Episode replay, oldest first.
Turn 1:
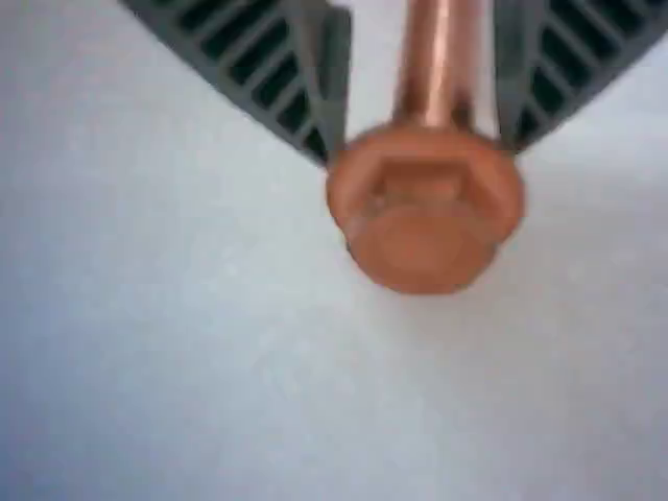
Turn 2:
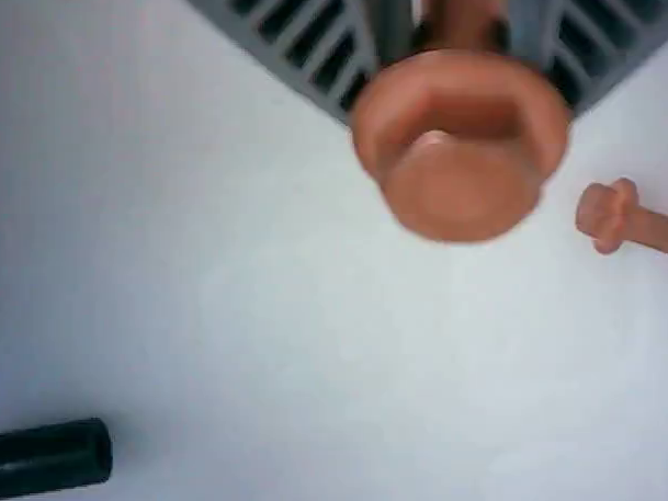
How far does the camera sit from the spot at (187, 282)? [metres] 0.272 metres
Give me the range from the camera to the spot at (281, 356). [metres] 0.264 metres
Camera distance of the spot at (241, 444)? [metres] 0.252 metres
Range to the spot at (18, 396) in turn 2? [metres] 0.254 metres
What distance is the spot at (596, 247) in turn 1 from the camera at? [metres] 0.126 metres
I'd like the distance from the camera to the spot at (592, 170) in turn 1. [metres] 0.112 metres
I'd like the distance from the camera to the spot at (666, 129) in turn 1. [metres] 0.106 metres
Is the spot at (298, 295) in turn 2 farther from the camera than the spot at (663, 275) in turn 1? Yes
